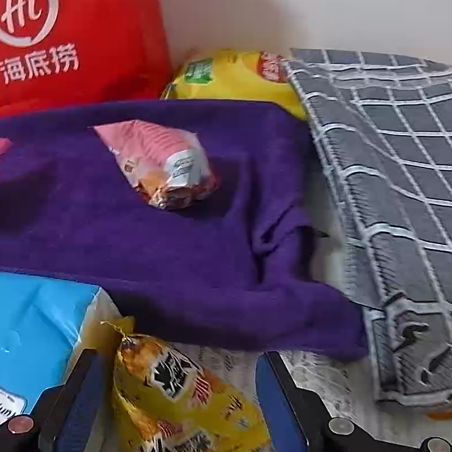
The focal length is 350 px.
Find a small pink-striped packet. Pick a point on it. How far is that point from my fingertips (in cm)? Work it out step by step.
Where the fingertips would meet: at (183, 364), depth ≈ 12.9 cm
Small pink-striped packet: at (161, 162), depth ≈ 20.4 cm
Ahead = object depth - fingertip depth = 20.4 - 12.9 = 7.5 cm
Right of the fingertips ≈ -1.3 cm
Down from the fingertips ≈ -10.1 cm
Total distance = √(ahead² + right² + down²) = √(7.5² + (-1.3)² + (-10.1)²) = 12.6 cm
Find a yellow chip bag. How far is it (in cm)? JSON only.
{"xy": [229, 77], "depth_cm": 29.8}
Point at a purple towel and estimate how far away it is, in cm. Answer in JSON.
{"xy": [116, 246], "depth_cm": 22.5}
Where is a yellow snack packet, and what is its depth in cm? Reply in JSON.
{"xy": [184, 410], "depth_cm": 12.1}
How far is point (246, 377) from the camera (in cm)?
16.6
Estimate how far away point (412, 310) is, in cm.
13.0
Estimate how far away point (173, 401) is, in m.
0.118
